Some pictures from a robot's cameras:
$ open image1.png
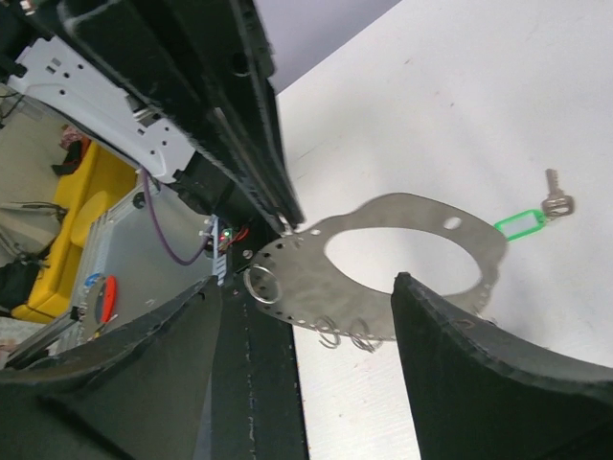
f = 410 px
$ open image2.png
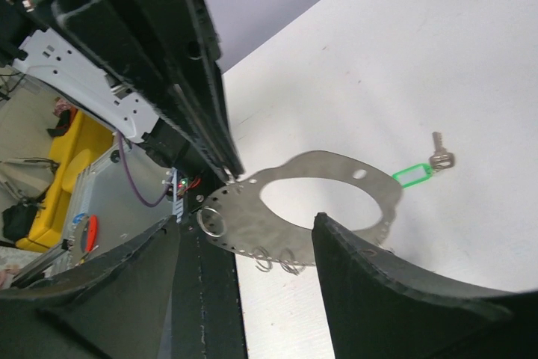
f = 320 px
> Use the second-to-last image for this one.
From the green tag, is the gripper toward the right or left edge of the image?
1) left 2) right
1) left
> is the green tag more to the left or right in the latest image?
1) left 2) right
2) right
